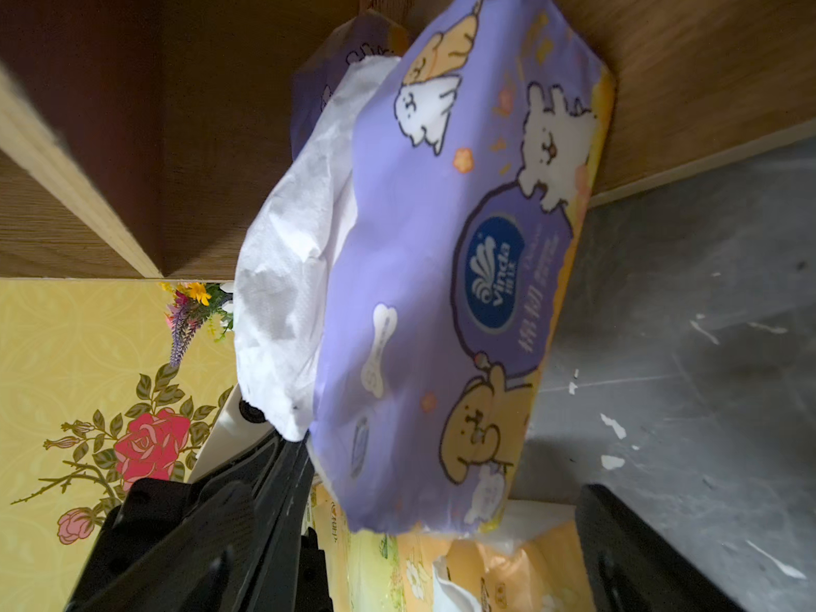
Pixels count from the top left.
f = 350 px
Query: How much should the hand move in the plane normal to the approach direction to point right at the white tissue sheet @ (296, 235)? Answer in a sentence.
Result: It's 4.2cm left and 5.2cm up.
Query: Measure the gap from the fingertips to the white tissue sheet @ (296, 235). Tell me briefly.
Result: About 9.0cm.
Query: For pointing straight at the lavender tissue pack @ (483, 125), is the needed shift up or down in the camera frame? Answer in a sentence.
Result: That's a move up.
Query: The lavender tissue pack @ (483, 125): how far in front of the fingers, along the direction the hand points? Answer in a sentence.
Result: I'd say 3.3cm.
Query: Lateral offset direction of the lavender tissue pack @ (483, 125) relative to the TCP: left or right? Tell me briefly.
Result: Easy: right.
